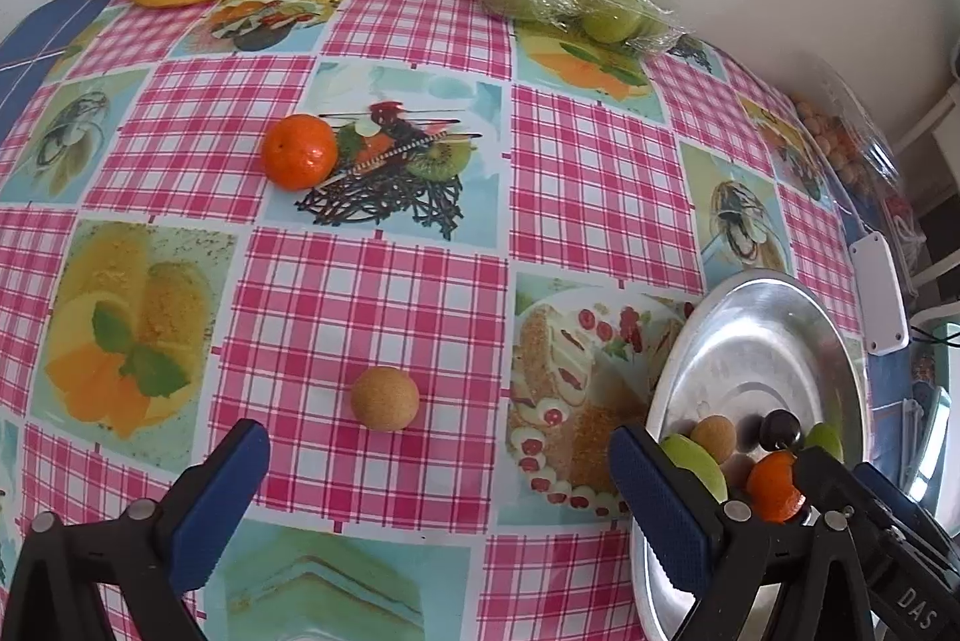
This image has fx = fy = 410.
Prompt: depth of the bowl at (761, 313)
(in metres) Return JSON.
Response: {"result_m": 0.190}

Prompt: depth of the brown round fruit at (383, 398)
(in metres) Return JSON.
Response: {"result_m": 0.144}

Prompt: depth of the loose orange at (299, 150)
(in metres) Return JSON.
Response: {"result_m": 0.167}

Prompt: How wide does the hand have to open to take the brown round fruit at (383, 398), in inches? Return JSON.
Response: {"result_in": 1.1}

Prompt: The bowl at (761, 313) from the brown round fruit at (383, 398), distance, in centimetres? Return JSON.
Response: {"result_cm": 22.4}

